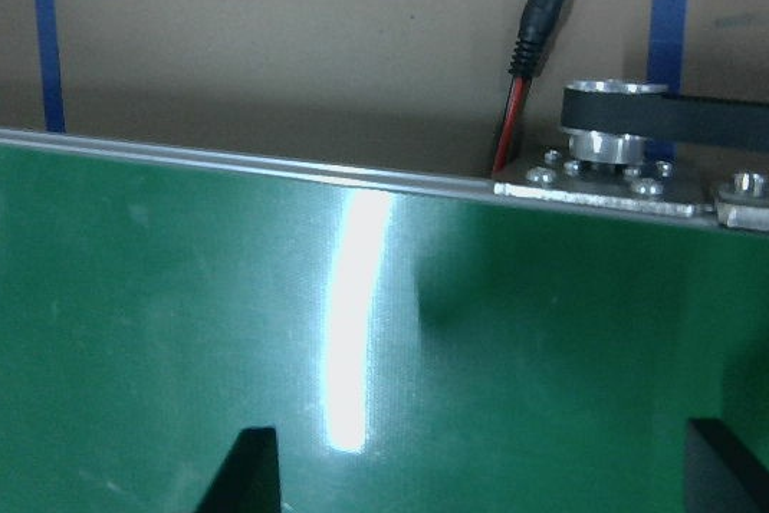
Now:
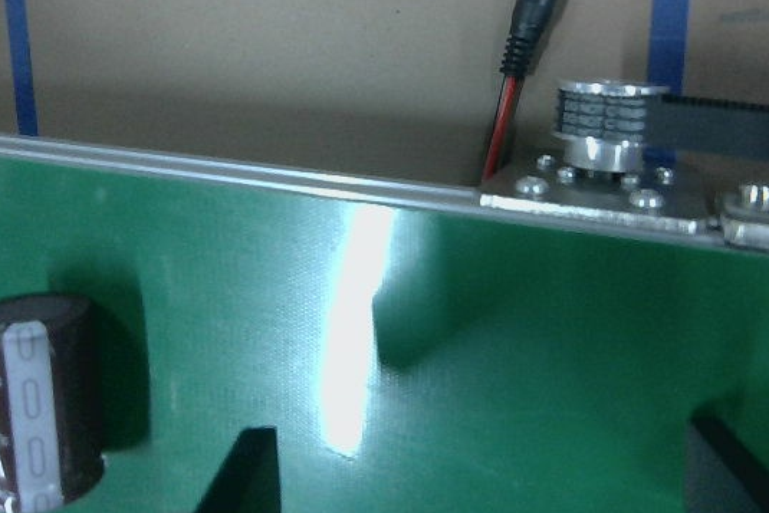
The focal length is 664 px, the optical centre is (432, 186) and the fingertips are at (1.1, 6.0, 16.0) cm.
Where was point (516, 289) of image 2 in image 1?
[526, 271]
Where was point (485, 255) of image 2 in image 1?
[495, 239]
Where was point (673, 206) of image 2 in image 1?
[671, 193]
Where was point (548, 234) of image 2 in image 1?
[556, 219]
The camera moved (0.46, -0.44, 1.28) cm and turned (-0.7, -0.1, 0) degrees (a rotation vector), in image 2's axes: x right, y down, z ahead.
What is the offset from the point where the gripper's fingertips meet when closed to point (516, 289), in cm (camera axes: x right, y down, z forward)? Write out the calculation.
Match in image 1: (526, 271)
Lens distortion: small
Without the rotation = (526, 271) rotated by (0.7, 0.1, 0) degrees = (527, 263)
Disparity in y = 263 - 289 = -26 px
Pixels from centre = 263 - 186 = 77 px
Depth = (focal length × move down - pixels from centre × move ahead) / disparity = (664 × (-0.44) - 77 × 1.28) / (-26) = (-292.16 - 98.56) / (-26) = -390.72 / (-26) = 15.0 cm
Right of the camera = (x - centre x) × depth / focal length = (516 - 432) × 15.0 / 664 = 1.9 cm
Down from the camera = (y - centre y) × depth / focal length = (289 - 186) × 15.0 / 664 = 2.3 cm
From the fingertips = (right, down, depth) - fingertips = (1.9, 2.3, 15.0) - (1.1, 6.0, 16.0) = (0.8, -3.7, -1.0) cm
Between the fingers? no
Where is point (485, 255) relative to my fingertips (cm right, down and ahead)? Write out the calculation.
Match in image 1: (495, 239)
Lens distortion: small
Without the rotation = (495, 239) rotated by (0.7, 0.1, 0) degrees = (496, 231)
Disparity in y = 231 - 255 = -24 px
Pixels from centre = 231 - 186 = 45 px
Depth = (focal length × move down - pixels from centre × move ahead) / disparity = (664 × (-0.44) - 45 × 1.28) / (-24) = (-292.16 - 57.6) / (-24) = -349.76 / (-24) = 14.6 cm
Right of the camera = (x - centre x) × depth / focal length = (485 - 432) × 14.6 / 664 = 1.2 cm
Down from the camera = (y - centre y) × depth / focal length = (255 - 186) × 14.6 / 664 = 1.5 cm
From the fingertips = (right, down, depth) - fingertips = (1.2, 1.5, 14.6) - (1.1, 6.0, 16.0) = (0.1, -4.5, -1.4) cm
Between the fingers? no
